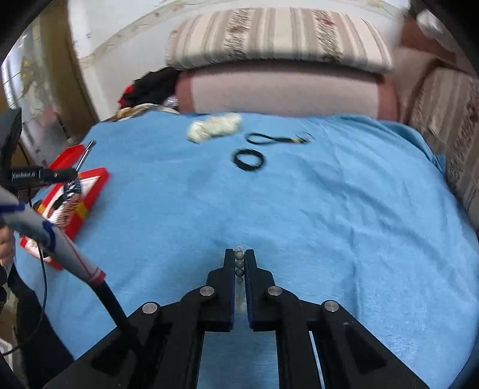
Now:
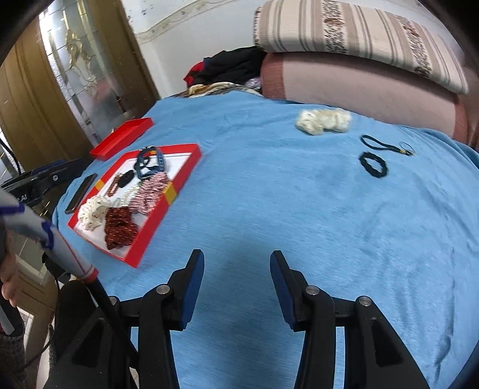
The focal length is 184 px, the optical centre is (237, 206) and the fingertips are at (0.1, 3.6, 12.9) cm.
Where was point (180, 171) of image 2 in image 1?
[90, 192]
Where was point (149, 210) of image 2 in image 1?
[66, 224]
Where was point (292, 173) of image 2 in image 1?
[168, 181]
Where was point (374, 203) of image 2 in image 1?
[238, 196]
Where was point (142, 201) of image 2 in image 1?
[63, 218]
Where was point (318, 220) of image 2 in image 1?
[176, 219]
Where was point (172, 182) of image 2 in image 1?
[83, 201]
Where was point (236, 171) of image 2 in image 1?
[130, 185]
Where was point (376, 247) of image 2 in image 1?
[228, 237]
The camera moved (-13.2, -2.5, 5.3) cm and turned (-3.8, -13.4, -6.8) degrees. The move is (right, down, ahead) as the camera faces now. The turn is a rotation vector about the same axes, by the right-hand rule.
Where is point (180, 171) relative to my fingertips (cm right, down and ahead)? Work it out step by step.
Same point in image 1: (90, 192)
Lens distortion: too large to triangulate
Depth ≈ 31.1 cm
Right of the camera ≈ -9.9 cm
Down from the camera ≈ -6.1 cm
Offset = (right, down, depth) − fingertips = (-9.9, -6.1, 31.1) − (0.1, 3.6, 12.9) = (-10.0, -9.7, 18.2) cm
Between the fingers? no
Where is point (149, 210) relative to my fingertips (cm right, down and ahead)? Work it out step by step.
Same point in image 1: (66, 224)
Lens distortion: too large to triangulate
Depth ≈ 25.5 cm
Right of the camera ≈ -13.2 cm
Down from the camera ≈ 0.6 cm
Offset = (right, down, depth) − fingertips = (-13.2, 0.6, 25.5) − (0.1, 3.6, 12.9) = (-13.3, -3.0, 12.6) cm
Between the fingers? no
